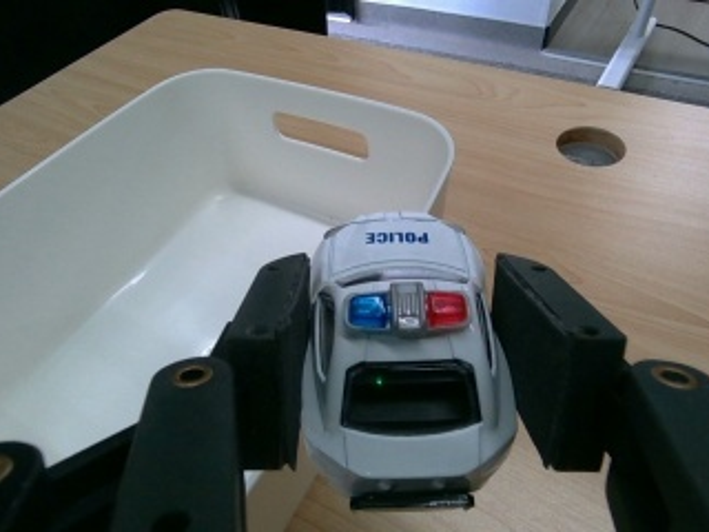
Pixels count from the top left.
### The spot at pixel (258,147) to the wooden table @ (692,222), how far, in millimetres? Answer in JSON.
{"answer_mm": 291}

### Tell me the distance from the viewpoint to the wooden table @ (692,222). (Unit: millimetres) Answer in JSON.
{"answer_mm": 306}

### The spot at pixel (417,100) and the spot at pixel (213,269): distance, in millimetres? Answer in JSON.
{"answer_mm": 236}

